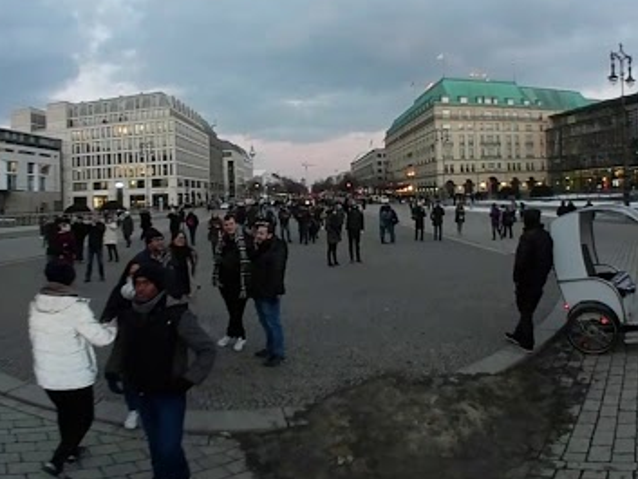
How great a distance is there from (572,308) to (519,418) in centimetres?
232

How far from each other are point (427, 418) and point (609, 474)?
5.12 feet

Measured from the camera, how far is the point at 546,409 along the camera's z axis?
16.3 ft

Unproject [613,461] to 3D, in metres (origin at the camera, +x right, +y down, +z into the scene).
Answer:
(2.27, 1.69, 3.92)

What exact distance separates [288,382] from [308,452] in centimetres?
164

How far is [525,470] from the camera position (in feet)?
12.8

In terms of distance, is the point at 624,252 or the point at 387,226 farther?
the point at 387,226

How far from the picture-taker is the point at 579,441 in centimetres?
428

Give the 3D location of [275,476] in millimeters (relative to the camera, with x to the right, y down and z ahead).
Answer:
(-318, 1783, 4023)

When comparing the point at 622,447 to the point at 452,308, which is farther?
the point at 452,308

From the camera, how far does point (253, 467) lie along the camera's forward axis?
13.6ft

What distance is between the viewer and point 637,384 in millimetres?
5429

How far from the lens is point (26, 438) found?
476cm

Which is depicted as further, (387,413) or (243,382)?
(243,382)

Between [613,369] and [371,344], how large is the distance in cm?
305

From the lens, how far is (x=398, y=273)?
13.8 metres

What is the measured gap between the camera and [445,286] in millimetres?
11579

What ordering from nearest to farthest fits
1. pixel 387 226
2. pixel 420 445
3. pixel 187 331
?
pixel 187 331 → pixel 420 445 → pixel 387 226

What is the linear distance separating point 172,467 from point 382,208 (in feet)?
69.0

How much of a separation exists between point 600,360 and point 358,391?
318 centimetres

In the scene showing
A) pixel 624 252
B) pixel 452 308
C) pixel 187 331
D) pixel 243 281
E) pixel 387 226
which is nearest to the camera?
pixel 187 331

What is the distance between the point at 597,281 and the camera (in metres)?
6.46

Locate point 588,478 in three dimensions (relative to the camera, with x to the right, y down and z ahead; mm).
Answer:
(1983, 1726, 3760)
